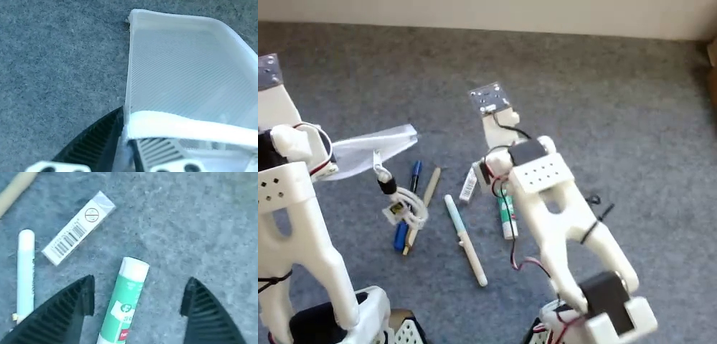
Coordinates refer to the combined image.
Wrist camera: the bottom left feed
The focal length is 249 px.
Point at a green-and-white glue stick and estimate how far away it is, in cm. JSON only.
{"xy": [120, 316], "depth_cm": 17.5}
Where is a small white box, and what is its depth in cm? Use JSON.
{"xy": [78, 229], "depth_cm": 17.5}
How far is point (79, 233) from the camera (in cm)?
17.5
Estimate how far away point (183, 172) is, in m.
0.187
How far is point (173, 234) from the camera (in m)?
0.189
